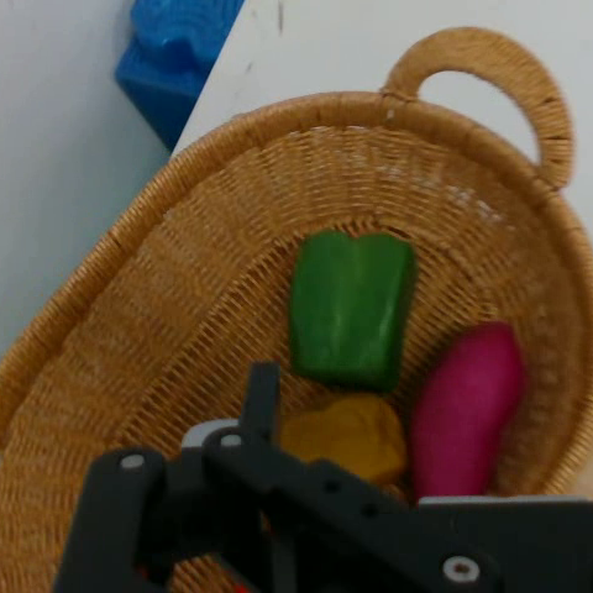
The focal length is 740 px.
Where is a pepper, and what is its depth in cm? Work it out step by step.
Position in the image: (350, 307)
Edges: (338, 388), (359, 236)
Apparent span = √((359 - 338)² + (388 - 236)²) = 153 px
Actual span ≈ 8.0 cm
Depth = focal length × actual span / apparent span = 740 × 8.0 / 153 = 38.7 cm
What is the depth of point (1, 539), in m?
0.392
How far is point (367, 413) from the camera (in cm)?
37.8
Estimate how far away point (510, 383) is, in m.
0.380
